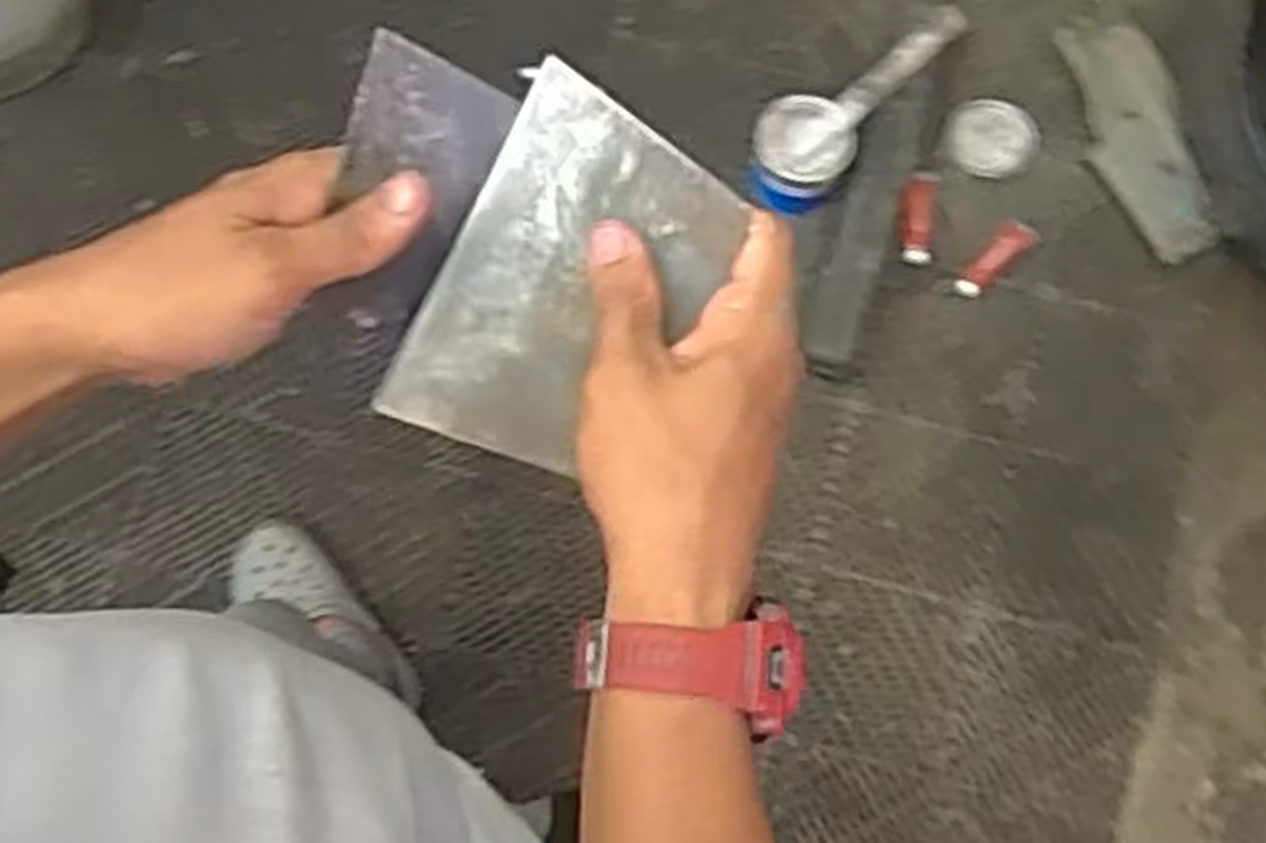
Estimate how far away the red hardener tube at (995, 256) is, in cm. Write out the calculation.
Endpoints: (956, 293), (1029, 227)
Actual size ≈ 12.3 cm
Size in the image = √((1029 - 956)² + (293 - 227)²) = 98 px
Focal length ≈ 1310 px
Depth = focal length × actual size / size in the image = 1310 × 12.3 / 98 = 164.4 cm
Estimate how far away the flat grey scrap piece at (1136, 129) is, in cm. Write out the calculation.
Endpoints: (1098, 24), (1174, 264)
Actual size ≈ 31.4 cm
Size in the image = √((1174 - 1098)² + (264 - 24)²) = 252 px
Depth = focal length × actual size / size in the image = 1310 × 31.4 / 252 = 163.2 cm
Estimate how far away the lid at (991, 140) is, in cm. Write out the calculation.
Endpoints: (942, 139), (1040, 139)
Actual size ≈ 12.4 cm
Size in the image = 1040 - 942 = 98 px
Depth = focal length × actual size / size in the image = 1310 × 12.4 / 98 = 165.8 cm
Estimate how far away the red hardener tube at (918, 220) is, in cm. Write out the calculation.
Endpoints: (922, 172), (913, 266)
Actual size ≈ 11.8 cm
Size in the image = √((922 - 913)² + (266 - 172)²) = 94 px
Depth = focal length × actual size / size in the image = 1310 × 11.8 / 94 = 164.4 cm
